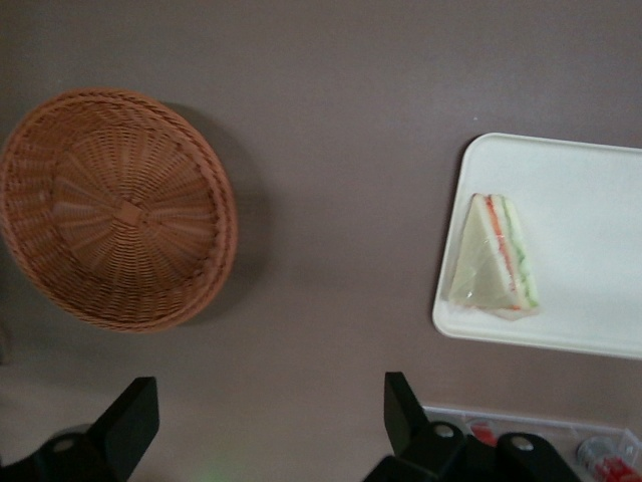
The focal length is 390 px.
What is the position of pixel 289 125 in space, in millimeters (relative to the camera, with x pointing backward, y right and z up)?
(-474, -42, 148)

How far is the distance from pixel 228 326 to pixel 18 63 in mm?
418

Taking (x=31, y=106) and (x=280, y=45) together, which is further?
(x=31, y=106)

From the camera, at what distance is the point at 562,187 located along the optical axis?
1.549ft

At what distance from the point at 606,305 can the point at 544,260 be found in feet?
0.35

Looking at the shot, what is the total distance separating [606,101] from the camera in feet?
1.47

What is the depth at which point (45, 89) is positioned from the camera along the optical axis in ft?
1.57

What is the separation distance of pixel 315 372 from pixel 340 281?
14.2 cm

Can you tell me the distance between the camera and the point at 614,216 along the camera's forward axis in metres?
0.48

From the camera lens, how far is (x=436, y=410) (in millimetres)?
560

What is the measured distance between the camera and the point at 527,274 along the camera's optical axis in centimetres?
48.6

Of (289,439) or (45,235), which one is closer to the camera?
(45,235)

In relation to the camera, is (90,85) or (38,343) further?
(38,343)

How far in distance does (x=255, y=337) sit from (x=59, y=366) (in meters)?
0.30

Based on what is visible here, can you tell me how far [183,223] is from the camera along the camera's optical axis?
1.650ft

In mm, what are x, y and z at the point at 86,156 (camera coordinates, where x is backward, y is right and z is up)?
(-485, -298, 113)

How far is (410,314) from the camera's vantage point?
527mm

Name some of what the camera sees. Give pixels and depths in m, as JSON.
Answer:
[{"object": "tray", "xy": [592, 221], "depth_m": 0.481}]
